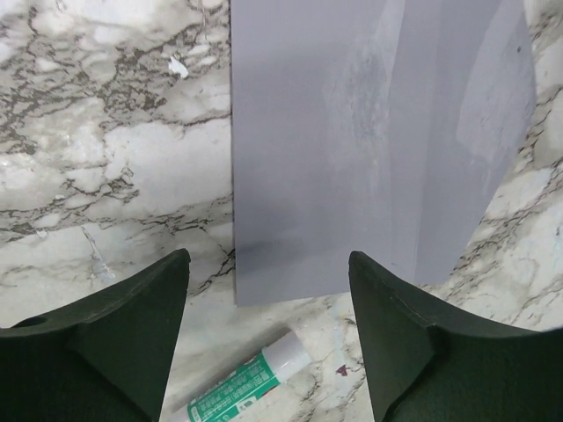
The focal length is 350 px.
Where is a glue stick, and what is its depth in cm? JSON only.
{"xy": [282, 360], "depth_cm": 18.3}
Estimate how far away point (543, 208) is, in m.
0.247
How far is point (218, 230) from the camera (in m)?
0.172
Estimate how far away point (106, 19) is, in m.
0.136
